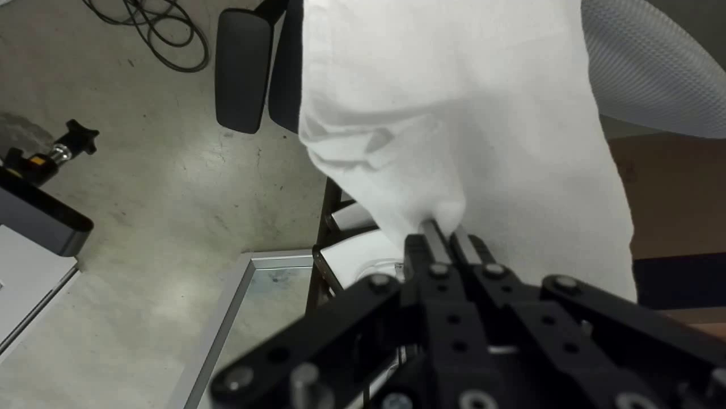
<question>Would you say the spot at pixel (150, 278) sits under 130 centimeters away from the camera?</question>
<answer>no</answer>
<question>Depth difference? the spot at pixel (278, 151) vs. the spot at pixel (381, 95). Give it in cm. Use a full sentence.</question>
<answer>The extra depth of the spot at pixel (278, 151) over the spot at pixel (381, 95) is 153.5 centimeters.</answer>
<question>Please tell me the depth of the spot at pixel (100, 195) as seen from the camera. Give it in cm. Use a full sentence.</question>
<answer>The camera is separated from the spot at pixel (100, 195) by 205.7 centimeters.</answer>
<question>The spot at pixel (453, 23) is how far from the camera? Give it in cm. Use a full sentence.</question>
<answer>By my estimate, the spot at pixel (453, 23) is 21.1 centimeters from the camera.</answer>
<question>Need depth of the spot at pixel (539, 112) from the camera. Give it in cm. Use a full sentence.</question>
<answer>By my estimate, the spot at pixel (539, 112) is 19.3 centimeters from the camera.</answer>
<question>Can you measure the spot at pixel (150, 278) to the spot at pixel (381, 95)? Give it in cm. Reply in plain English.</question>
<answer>Straight-line distance, the spot at pixel (150, 278) to the spot at pixel (381, 95): 262.4 centimeters.</answer>
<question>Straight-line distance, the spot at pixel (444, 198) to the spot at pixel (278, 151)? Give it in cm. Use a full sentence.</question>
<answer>The real-world distance between the spot at pixel (444, 198) and the spot at pixel (278, 151) is approximately 162.3 centimeters.</answer>
